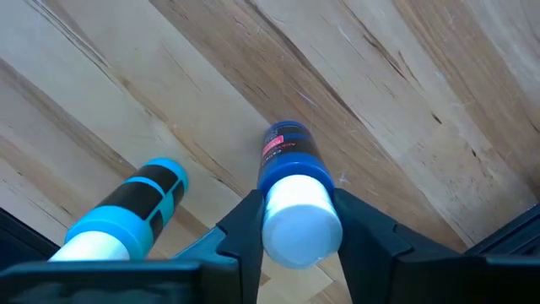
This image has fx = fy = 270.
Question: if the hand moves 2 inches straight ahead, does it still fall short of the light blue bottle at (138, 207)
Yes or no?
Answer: no

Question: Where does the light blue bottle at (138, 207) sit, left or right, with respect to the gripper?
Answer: left

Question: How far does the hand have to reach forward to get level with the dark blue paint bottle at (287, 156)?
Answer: 1.0 centimeters

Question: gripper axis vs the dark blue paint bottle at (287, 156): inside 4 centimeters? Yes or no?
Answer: yes

